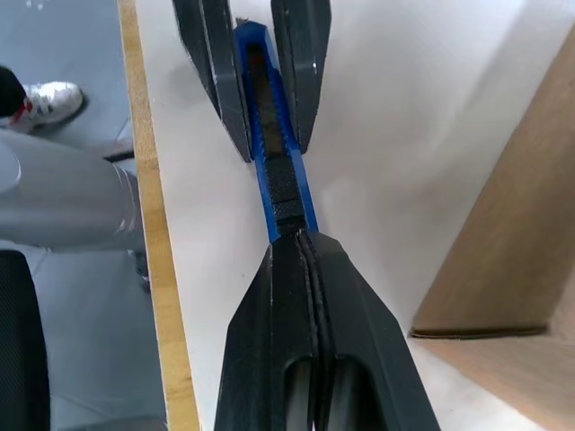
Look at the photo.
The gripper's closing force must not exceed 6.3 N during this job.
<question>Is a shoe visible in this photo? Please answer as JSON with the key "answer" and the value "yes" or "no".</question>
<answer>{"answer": "yes"}</answer>
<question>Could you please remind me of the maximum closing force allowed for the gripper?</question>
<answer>6.3 N</answer>
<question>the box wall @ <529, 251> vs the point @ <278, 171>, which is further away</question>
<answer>point @ <278, 171></answer>
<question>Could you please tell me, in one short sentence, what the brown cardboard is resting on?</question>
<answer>The brown cardboard is resting on the white tabletop.</answer>
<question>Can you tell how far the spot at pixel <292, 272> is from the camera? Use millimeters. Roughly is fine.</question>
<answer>70</answer>
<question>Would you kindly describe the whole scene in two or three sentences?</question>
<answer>Black gripper fingers at the bottom of the view meet one end of a narrow object with blue edges and a dark middle, and another pair of dark fingers is at its other end. They are above a white tabletop with a wooden edge, with brown cardboard to the right. Beyond the table on the left are a grey floor, a grey cylindrical object and a shoe.</answer>
